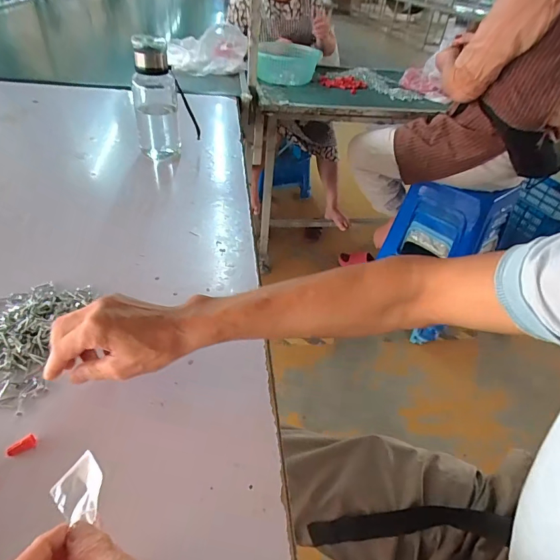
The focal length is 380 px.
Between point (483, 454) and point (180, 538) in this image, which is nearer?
point (180, 538)

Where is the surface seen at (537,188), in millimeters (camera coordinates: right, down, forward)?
(1503, -537, 2236)

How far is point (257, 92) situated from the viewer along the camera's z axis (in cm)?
143.5

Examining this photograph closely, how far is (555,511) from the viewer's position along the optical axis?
0.265 m

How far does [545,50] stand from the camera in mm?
1023

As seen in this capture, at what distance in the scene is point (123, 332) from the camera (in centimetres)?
34.5

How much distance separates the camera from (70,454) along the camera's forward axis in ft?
1.151

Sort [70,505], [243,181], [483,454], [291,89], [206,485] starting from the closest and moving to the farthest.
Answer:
[70,505] < [206,485] < [243,181] < [483,454] < [291,89]

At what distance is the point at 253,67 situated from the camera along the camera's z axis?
1389mm

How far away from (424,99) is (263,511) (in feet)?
5.553

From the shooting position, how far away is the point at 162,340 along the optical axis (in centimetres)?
35.5

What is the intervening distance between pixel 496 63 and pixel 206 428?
120.9 centimetres

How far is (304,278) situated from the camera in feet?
1.275

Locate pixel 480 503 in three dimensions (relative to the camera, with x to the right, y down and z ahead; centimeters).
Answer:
(21.7, 24.3, 41.4)

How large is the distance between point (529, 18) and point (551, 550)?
4.058 feet

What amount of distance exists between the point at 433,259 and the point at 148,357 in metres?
0.283

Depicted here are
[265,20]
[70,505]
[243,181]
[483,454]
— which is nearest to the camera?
[70,505]

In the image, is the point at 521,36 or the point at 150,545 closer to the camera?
the point at 150,545

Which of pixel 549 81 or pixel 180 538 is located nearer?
pixel 180 538

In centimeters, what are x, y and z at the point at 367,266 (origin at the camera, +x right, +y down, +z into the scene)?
(8.7, -1.4, 38.1)

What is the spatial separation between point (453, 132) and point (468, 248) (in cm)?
41.5

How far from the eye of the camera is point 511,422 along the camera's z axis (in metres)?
1.222

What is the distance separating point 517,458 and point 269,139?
1239 mm
